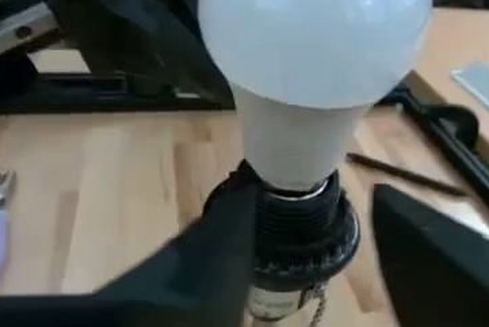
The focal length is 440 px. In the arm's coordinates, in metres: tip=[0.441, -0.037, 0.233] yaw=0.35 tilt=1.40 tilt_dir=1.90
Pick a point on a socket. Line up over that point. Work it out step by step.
Socket: at (301, 232)
Where the gripper would land: (326, 203)
Offset right in the picture ≈ -0.002 m
Offset up in the picture ≈ 0.016 m (measured parallel to the ground, though from here the point appears below the landing spot)
Picture right, in the arm's axes = (cos(yaw), sin(yaw)) = (cos(0.35), sin(0.35)) = (0.939, 0.343)
Picture up, in the arm's axes = (-sin(yaw), cos(yaw)) = (-0.343, 0.939)
Move = offset right × picture right + offset up × picture up = -0.002 × (0.939, 0.343) + 0.016 × (-0.343, 0.939) = (-0.007, 0.014) m
New position = tip + move = (0.441, -0.037) + (-0.007, 0.014) = (0.434, -0.023) m
Length of the move = √((-0.007)² + 0.014²) = 0.016 m
Lined up to begin with (within 0.02 m)? 0.016 < 0.02, so yes
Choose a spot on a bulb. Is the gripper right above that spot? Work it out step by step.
Bulb: at (314, 2)
Where the gripper would land: (326, 203)
Offset right in the picture ≈ -0.010 m
Offset up in the picture ≈ 0.005 m
Picture right, in the arm's axes = (cos(yaw), sin(yaw)) = (cos(0.35), sin(0.35)) = (0.939, 0.343)
Picture up, in the arm's axes = (-sin(yaw), cos(yaw)) = (-0.343, 0.939)
Move = offset right × picture right + offset up × picture up = -0.010 × (0.939, 0.343) + 0.005 × (-0.343, 0.939) = (-0.011, 0.001) m
New position = tip + move = (0.441, -0.037) + (-0.011, 0.001) = (0.430, -0.036) m
Length of the move = √((-0.011)² + 0.001²) = 0.011 m
Lined up (within 0.02 m)? 0.011 < 0.02, so yes
